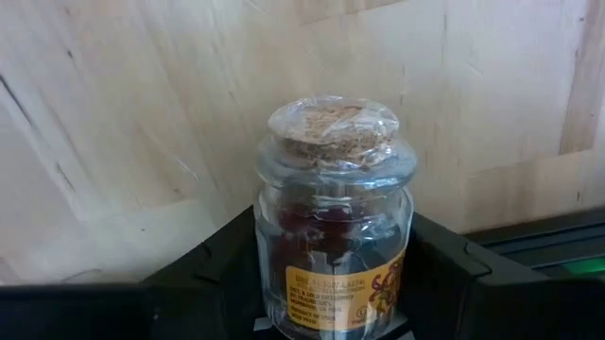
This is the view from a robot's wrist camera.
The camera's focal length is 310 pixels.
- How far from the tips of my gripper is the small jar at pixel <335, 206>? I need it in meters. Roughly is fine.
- 0.04 m
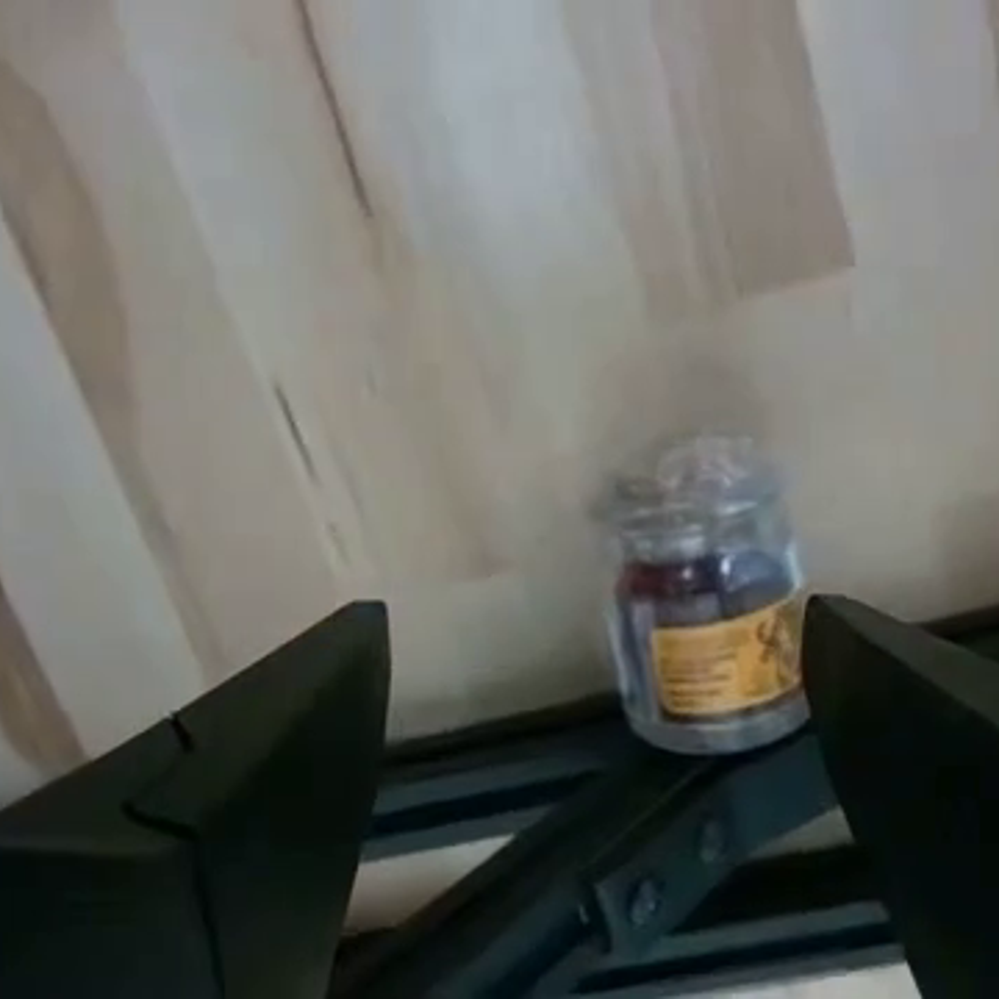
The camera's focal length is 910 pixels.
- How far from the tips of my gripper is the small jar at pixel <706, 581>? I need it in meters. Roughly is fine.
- 0.07 m
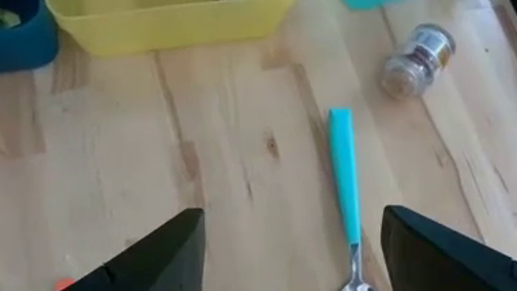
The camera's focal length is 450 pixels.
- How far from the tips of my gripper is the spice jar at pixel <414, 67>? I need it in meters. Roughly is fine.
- 0.29 m
